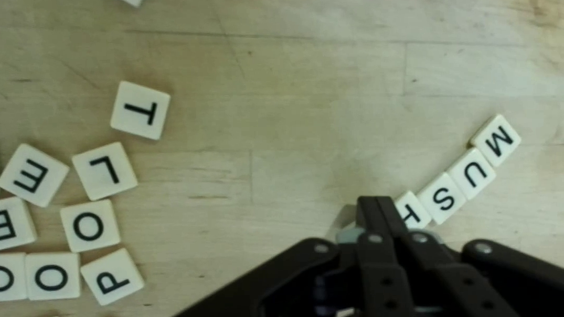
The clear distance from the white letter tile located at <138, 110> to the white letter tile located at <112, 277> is 4.6 centimetres.
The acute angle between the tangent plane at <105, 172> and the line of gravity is 88 degrees.
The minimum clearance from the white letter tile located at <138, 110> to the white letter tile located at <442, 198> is 11.5 centimetres.
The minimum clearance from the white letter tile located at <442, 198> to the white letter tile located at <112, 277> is 12.6 centimetres.
